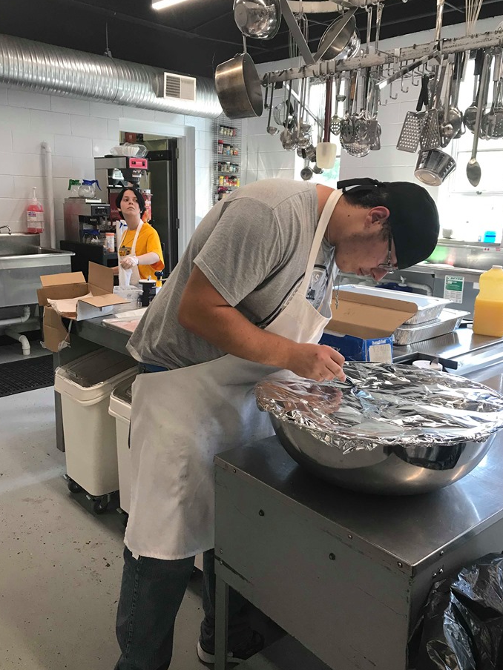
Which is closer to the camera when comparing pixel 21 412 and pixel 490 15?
pixel 21 412

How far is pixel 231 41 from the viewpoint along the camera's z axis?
568 cm

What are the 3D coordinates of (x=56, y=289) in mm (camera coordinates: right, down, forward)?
(-932, -219, 2623)

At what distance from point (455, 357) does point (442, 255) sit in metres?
2.79

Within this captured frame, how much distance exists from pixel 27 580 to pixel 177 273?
4.61ft

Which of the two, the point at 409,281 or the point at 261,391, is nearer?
the point at 261,391

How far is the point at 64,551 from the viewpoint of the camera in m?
2.20

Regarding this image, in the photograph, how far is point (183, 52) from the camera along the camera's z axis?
562cm

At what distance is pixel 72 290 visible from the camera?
2.66 meters

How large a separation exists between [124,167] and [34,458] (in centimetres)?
304

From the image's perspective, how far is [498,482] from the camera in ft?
3.75

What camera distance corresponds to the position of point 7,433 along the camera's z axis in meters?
3.23

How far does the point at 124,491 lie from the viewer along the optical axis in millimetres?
2270

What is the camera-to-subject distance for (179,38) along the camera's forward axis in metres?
5.49

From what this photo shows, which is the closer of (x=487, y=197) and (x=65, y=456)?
(x=65, y=456)

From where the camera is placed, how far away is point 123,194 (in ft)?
12.0

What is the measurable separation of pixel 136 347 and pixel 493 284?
1454 mm

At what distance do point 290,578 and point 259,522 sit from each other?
0.40ft

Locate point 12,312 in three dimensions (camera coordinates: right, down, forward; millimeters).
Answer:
(-2159, -205, 4961)

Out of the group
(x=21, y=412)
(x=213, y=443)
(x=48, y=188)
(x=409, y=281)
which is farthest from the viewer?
(x=48, y=188)

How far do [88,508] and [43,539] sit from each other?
0.26m

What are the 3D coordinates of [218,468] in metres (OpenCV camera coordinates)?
(-0.07, 0.30, 1.24)

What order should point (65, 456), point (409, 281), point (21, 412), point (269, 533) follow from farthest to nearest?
point (409, 281) > point (21, 412) > point (65, 456) > point (269, 533)
